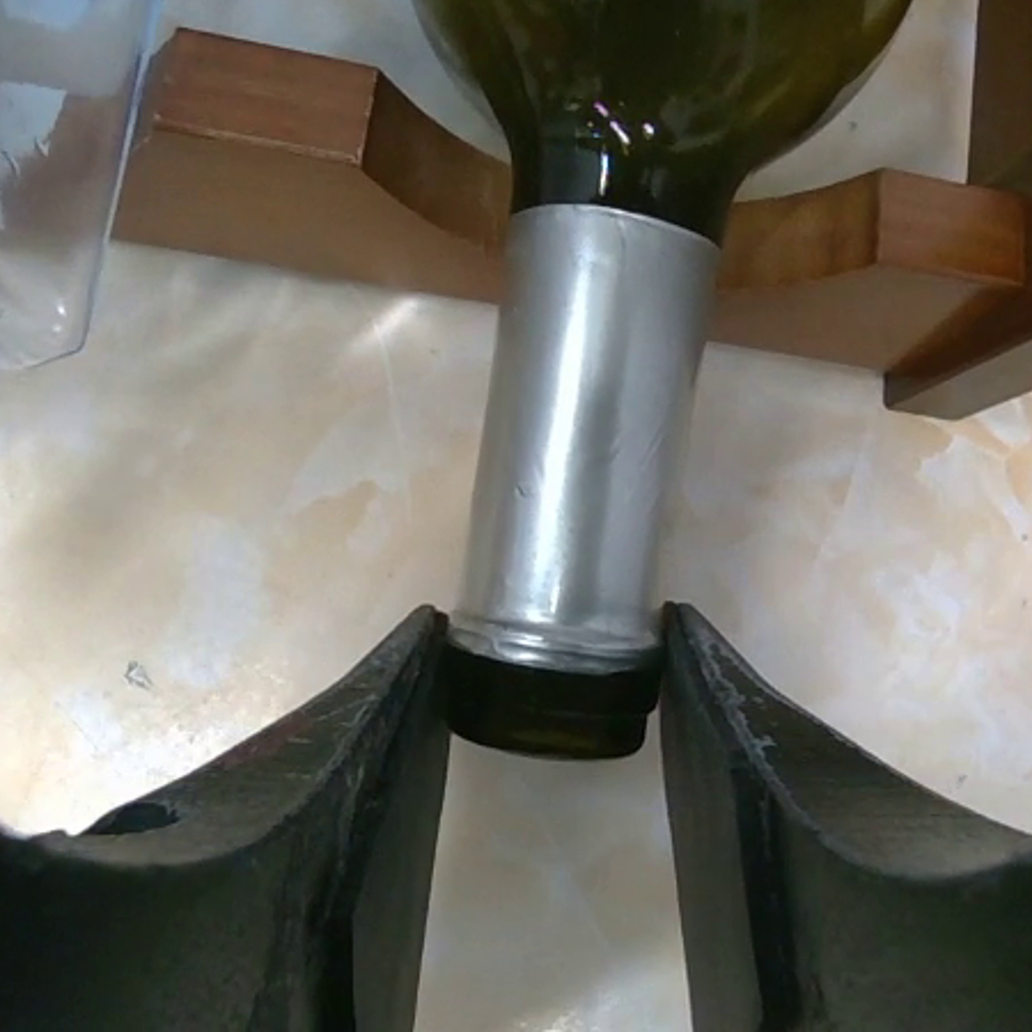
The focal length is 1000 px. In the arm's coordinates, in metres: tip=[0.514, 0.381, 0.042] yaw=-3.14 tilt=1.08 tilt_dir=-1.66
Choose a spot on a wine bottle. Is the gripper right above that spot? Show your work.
Wine bottle: pixel (659, 51)
Where the gripper would land: (556, 625)
Gap right in the picture ~ 0.005 m
Gap up in the picture ~ 0.064 m
Picture right, in the arm's axes = (cos(yaw), sin(yaw)) = (cos(-3.14), sin(-3.14)) = (-1.000, -0.002)
Picture up, in the arm's axes = (-sin(yaw), cos(yaw)) = (0.002, -1.000)
Move = gap right * picture right + gap up * picture up = 0.005 * (-1.000, -0.002) + 0.064 * (0.002, -1.000) = (-0.005, -0.064) m
Target = tip + move = (0.514, 0.381) + (-0.005, -0.064) = (0.509, 0.317) m
Distance to move = sqrt((-0.005)**2 + (-0.064)**2) = 0.064 m
Lined up (within 0.02 m)? 0.064 >= 0.02, so no
